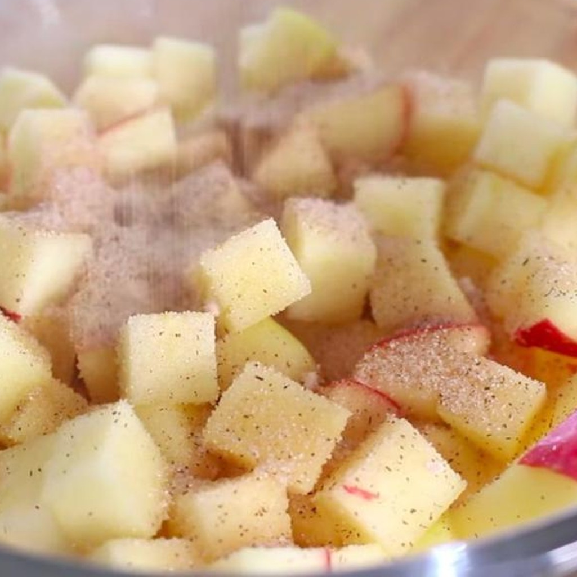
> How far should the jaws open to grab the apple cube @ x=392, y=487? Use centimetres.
about 1.4 cm
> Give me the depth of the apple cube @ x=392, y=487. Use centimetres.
about 18.6 cm
